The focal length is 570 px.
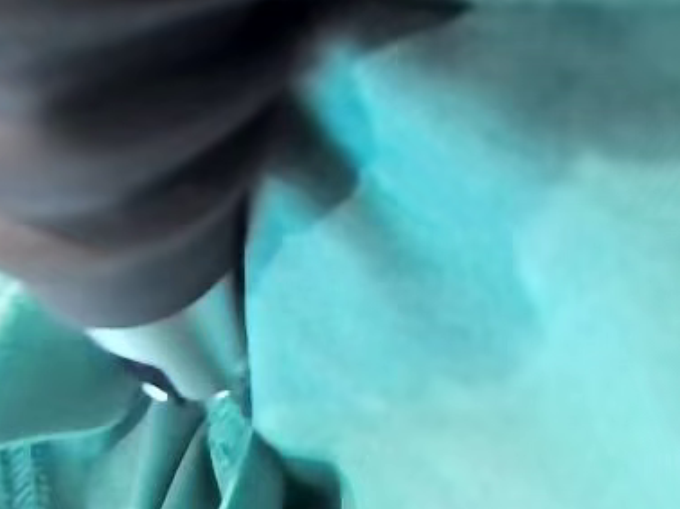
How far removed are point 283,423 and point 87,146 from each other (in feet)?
0.181

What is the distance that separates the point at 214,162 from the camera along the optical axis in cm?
7.7

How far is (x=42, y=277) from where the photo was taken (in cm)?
8.4

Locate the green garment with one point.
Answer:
(598,304)

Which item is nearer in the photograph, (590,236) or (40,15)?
(40,15)

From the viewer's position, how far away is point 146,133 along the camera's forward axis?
64 mm

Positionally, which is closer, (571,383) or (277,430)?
(571,383)

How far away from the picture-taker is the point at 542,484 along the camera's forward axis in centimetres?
8.6

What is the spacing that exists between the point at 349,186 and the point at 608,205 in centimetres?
3.4

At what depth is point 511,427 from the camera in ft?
0.274

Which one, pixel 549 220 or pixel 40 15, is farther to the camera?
pixel 549 220

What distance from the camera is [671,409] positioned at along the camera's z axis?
0.240ft

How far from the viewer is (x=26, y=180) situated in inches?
2.64

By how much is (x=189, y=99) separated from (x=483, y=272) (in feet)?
0.142

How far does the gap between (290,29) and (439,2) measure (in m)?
0.019

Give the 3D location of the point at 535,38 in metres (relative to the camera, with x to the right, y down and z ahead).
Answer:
(0.023, -0.026, 0.065)

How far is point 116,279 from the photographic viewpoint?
8.4 centimetres

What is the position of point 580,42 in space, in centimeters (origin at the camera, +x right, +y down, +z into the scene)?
(2.7, -2.4, 6.2)
